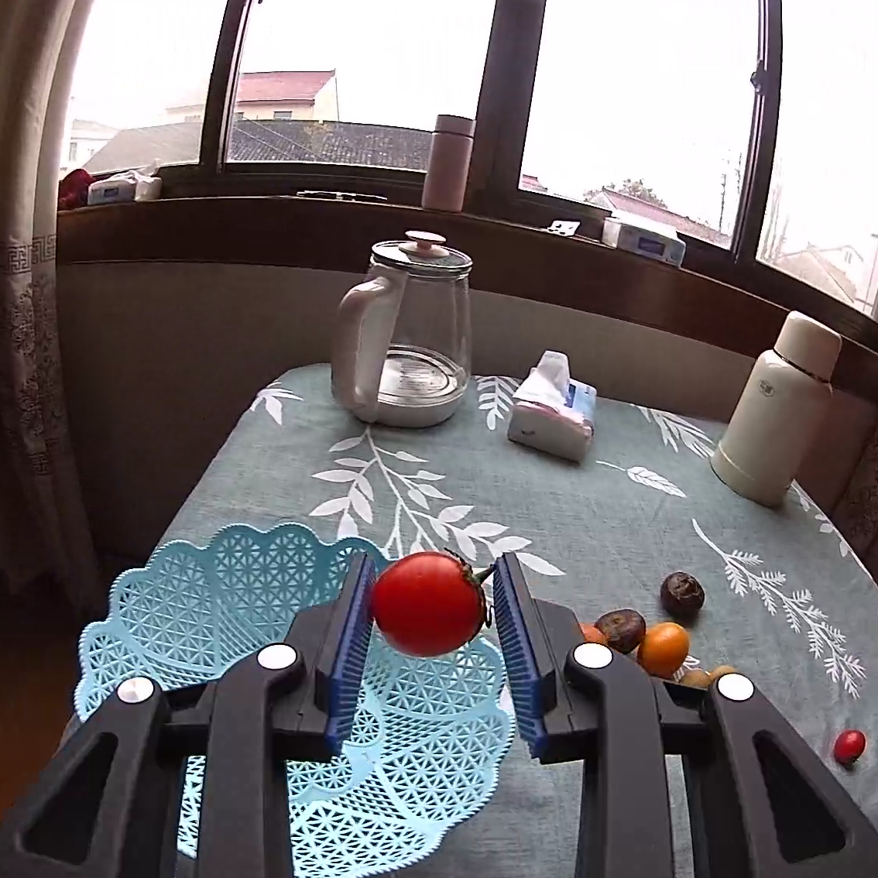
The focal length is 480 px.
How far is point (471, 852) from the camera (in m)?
0.18
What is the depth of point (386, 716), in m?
0.25
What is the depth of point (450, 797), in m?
0.18
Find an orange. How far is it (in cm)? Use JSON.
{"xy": [666, 645], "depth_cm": 28.2}
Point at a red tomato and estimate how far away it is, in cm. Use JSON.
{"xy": [429, 606], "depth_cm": 10.6}
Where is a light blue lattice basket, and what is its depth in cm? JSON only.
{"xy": [416, 767], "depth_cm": 21.1}
